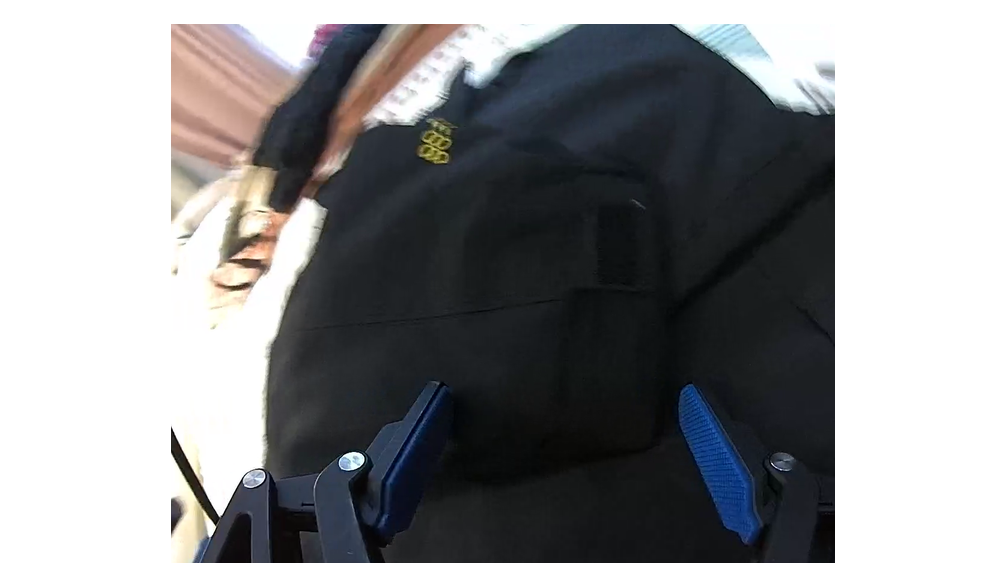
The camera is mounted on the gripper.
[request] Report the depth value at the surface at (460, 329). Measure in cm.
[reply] 13.2
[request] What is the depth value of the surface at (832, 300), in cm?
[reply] 8.1
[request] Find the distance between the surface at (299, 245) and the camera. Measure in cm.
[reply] 53.6
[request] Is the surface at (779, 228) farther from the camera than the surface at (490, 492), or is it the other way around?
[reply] surface at (490, 492)
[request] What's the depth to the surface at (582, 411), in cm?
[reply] 11.4
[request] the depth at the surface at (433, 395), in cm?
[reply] 11.0
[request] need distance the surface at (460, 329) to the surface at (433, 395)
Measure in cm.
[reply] 2.9
